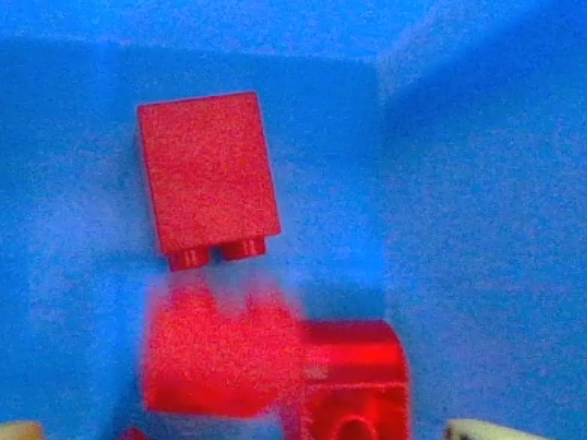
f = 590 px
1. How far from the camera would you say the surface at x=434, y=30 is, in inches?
6.6 in
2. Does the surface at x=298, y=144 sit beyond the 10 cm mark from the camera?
Yes
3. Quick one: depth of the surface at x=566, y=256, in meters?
0.124 m
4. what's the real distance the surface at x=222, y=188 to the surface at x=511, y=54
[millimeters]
75 mm
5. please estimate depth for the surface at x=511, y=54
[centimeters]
13.8 cm
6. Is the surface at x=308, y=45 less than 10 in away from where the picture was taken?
Yes
